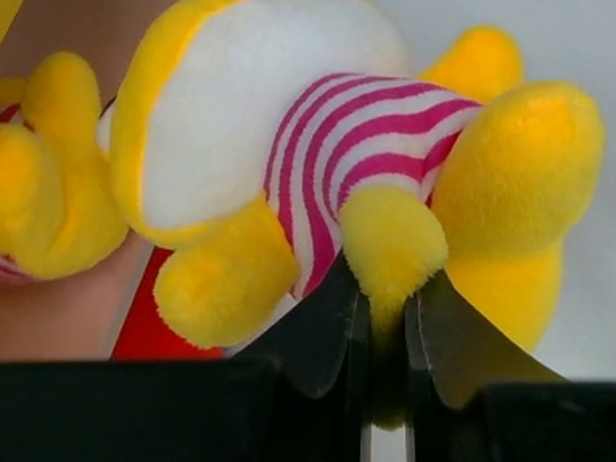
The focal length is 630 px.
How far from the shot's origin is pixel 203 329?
6.17 inches

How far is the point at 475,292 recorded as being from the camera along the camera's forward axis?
149 mm

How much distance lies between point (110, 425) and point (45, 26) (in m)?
0.389

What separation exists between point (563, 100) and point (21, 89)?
25.1 centimetres

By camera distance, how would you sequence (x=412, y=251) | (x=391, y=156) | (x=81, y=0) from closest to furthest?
(x=412, y=251), (x=391, y=156), (x=81, y=0)

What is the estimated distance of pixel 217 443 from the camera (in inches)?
1.33

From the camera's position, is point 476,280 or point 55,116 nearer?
point 476,280

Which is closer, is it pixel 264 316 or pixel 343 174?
pixel 343 174

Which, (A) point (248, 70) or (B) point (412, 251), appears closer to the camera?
(B) point (412, 251)

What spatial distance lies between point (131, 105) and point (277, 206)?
0.058 meters

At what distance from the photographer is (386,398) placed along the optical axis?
0.111 m

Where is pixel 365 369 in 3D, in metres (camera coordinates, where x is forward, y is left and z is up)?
(0.076, -0.007, -0.016)

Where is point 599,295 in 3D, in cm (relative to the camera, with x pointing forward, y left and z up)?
(38.4, -18.4, -4.1)

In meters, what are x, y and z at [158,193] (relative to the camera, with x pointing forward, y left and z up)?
(0.190, 0.043, 0.011)

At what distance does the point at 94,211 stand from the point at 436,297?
208 mm

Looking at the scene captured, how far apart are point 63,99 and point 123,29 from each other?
3.66 inches

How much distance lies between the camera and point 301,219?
0.518 feet

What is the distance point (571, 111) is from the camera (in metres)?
0.121

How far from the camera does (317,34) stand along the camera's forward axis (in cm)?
19.0

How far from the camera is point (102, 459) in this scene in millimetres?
34

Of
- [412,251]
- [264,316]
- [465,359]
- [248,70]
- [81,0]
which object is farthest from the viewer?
[81,0]

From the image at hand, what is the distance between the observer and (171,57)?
0.606ft

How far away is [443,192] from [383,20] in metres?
0.094
